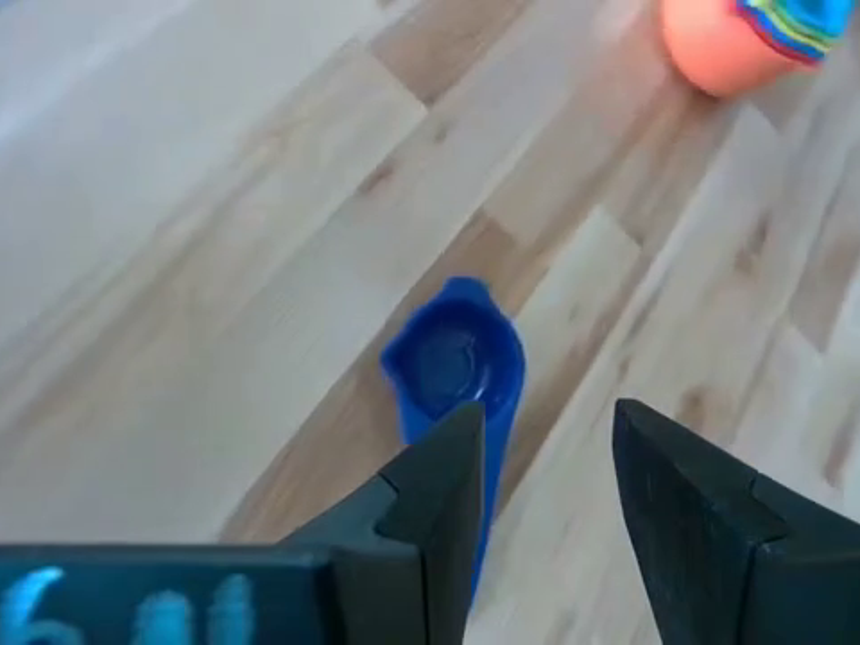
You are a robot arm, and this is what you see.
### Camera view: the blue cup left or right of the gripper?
left

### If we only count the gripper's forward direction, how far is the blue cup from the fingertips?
123 millimeters

